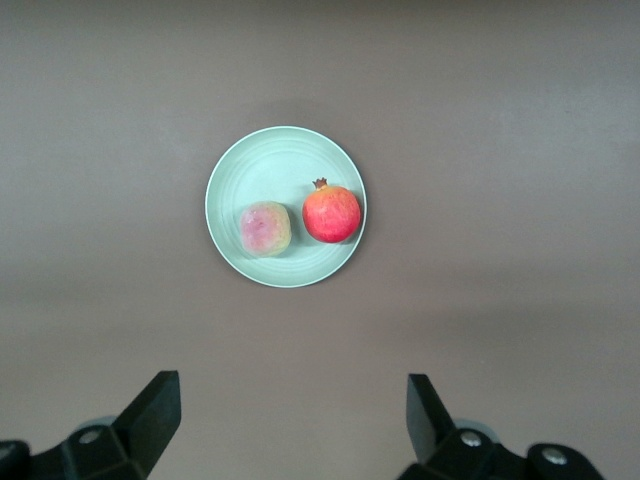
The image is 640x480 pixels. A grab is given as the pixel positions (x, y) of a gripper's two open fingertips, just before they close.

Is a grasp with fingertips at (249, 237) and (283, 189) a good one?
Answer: No

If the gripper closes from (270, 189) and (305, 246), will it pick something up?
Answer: No

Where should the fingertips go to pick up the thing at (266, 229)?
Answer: [[252, 198], [281, 257]]

